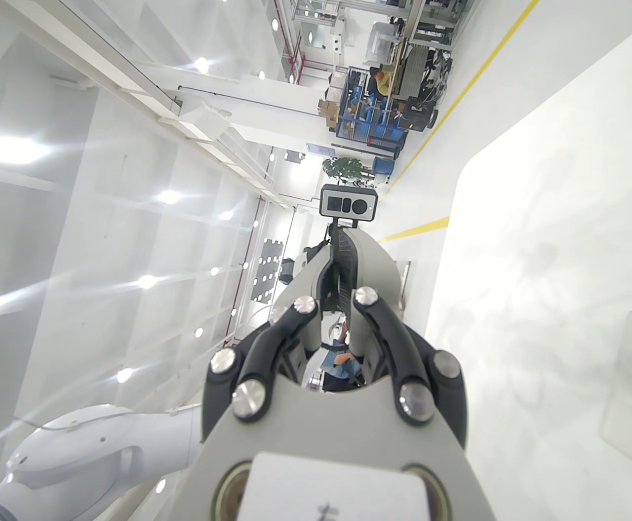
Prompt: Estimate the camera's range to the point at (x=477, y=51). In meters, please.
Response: The point at (x=477, y=51) sits about 2.240m away.

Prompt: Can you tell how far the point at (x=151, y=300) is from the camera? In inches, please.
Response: Looks like 175.9in.

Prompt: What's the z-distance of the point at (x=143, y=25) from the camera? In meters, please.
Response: Somewhere near 3.543m.

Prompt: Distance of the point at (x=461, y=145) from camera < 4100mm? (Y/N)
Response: Y

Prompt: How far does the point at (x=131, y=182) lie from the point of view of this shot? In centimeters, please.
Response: Its depth is about 392.1cm.

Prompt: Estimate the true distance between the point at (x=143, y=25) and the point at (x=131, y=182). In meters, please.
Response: Roughly 2.528m.

